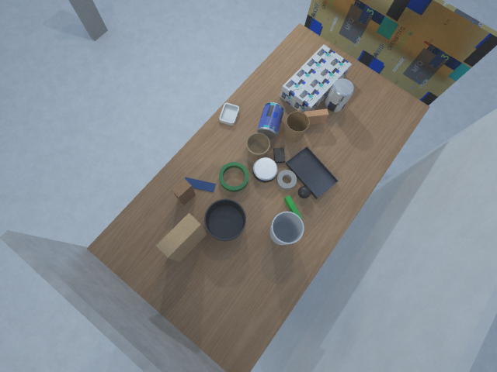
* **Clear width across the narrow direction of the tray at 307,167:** 9.5 centimeters
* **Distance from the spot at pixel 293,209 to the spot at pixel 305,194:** 6.6 centimeters
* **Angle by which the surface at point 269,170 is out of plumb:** 90 deg
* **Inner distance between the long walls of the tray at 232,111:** 4.8 centimeters
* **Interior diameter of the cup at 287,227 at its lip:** 8.8 centimeters
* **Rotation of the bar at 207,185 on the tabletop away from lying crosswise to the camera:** 12 deg
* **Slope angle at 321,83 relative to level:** 0 deg
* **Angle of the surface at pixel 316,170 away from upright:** 90 deg
